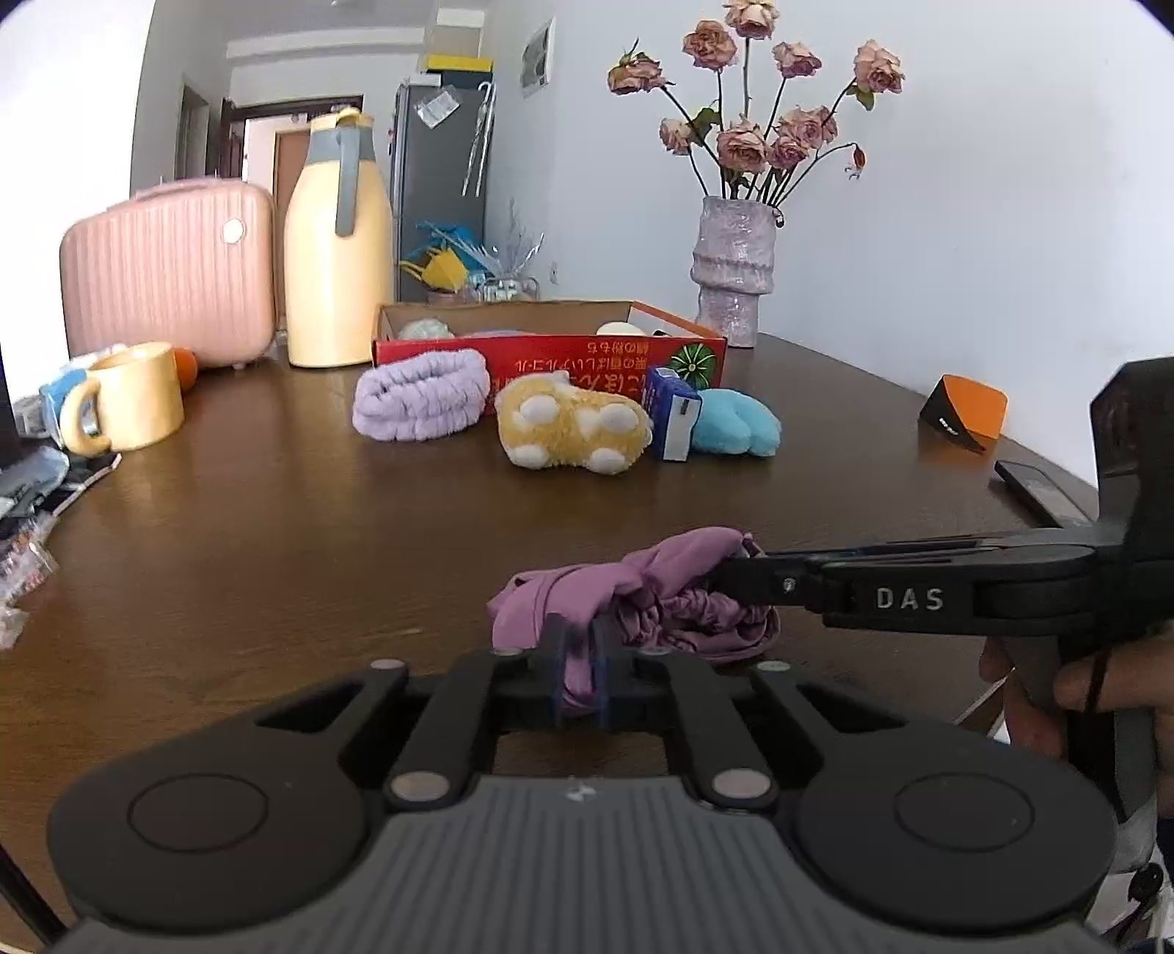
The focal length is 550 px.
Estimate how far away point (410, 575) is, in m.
0.263
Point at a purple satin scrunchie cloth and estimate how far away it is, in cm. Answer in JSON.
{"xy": [658, 594], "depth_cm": 16.4}
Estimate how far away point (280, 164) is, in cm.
373.0
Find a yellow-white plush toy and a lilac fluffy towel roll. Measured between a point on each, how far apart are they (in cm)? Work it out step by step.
Yellow-white plush toy: pixel (552, 422), depth ≈ 35.2 cm
Lilac fluffy towel roll: pixel (430, 395), depth ≈ 38.4 cm
Difference across the image ≈ 9.4 cm
Depth difference = 38.4 − 35.2 = 3.2 cm
Straight-line distance = √(difference across the image² + depth difference²) = √(9.4² + 3.2²) = 9.9 cm
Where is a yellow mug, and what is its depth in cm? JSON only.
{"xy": [132, 389], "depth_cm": 35.0}
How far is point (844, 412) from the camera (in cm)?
57.9
